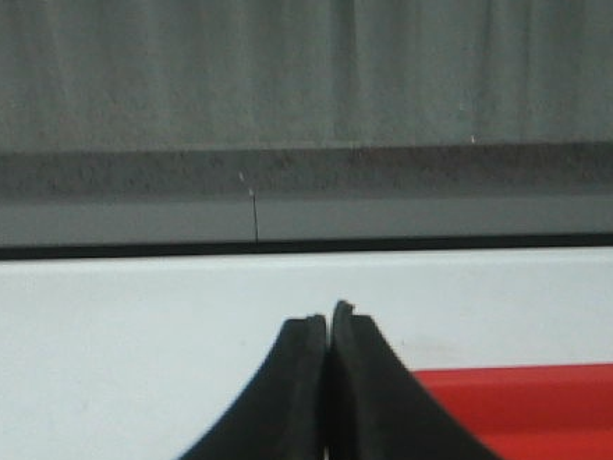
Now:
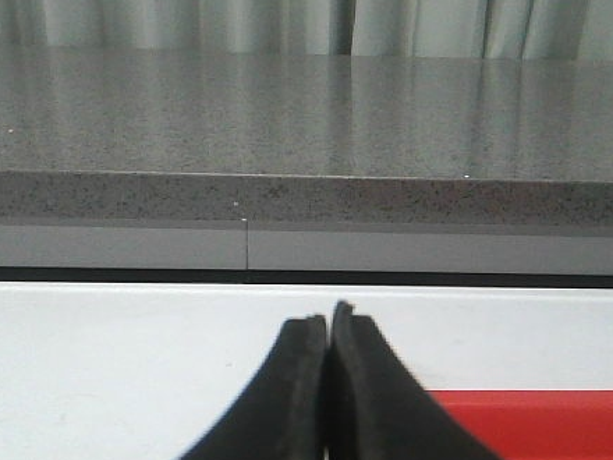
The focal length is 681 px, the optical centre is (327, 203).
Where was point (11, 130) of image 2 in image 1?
[12, 104]
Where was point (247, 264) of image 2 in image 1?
[256, 235]
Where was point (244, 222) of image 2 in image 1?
[251, 194]
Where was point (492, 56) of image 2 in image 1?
out of view
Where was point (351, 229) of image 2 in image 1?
[359, 196]
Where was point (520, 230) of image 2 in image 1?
[528, 191]
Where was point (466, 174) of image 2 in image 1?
[472, 137]
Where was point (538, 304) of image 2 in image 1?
[547, 264]
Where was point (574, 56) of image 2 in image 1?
out of view
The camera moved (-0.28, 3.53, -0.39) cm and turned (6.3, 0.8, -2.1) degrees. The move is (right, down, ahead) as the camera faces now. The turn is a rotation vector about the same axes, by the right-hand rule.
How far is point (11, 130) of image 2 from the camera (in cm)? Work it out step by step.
Same point in image 1: (12, 104)
Lens distortion: small
With the camera's turn undone = (12, 104) rotated by (-6.3, -0.8, 2.1) degrees = (6, 168)
Parallax in y = 168 - 130 = 38 px
Pixels from centre = 168 - 203 = -35 px
Depth = (focal length × move down - pixels from centre × move ahead) / parallax = (681 × 3.53 - (-35) × (-0.39)) / 38 = (2403.93 - 13.65) / 38 = 2390.28 / 38 = 62.9 cm
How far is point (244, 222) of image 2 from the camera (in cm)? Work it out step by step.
Same point in image 1: (251, 194)
Lens distortion: small
With the camera's turn undone = (251, 194) rotated by (-6.3, -0.8, 2.1) degrees = (240, 266)
Parallax in y = 266 - 222 = 44 px
Pixels from centre = 266 - 203 = 63 px
Depth = (focal length × move down - pixels from centre × move ahead) / parallax = (681 × 3.53 - 63 × (-0.39)) / 44 = (2403.93 - (-24.57)) / 44 = 2428.5 / 44 = 55.2 cm
